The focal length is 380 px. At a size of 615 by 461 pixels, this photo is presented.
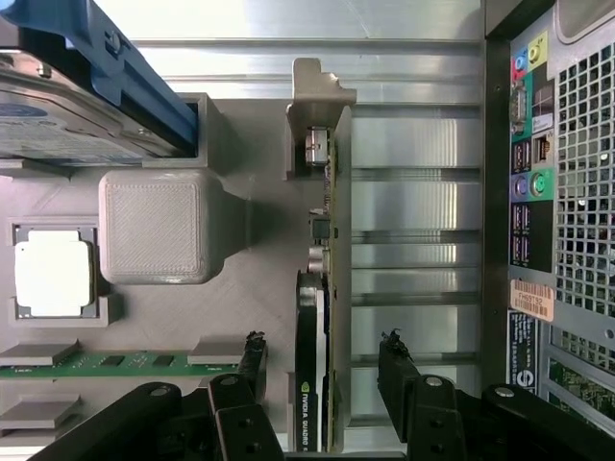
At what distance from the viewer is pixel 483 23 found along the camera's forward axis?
0.222m

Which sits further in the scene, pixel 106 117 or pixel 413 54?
pixel 413 54

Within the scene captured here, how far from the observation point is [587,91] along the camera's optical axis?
0.163m

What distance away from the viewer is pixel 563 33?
0.178 metres

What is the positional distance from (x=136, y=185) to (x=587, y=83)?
0.187 metres

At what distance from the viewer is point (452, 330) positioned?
0.242 m

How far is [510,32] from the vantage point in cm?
21.0

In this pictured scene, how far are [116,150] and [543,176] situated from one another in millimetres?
212

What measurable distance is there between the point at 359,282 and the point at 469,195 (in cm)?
8.9

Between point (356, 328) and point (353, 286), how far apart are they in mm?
27

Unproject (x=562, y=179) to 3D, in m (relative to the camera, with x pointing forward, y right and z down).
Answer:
(0.179, 0.123, -0.027)

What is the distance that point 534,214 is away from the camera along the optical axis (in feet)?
0.656

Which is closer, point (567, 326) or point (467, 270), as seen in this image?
point (567, 326)

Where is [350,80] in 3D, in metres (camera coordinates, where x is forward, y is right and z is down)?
(0.235, 0.027, -0.097)

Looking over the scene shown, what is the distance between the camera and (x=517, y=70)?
212 mm

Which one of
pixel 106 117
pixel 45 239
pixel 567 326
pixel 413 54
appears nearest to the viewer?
pixel 106 117

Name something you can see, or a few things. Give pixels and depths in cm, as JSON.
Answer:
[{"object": "gpu", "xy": [321, 287], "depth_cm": 16.0}]

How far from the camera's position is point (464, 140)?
0.237m
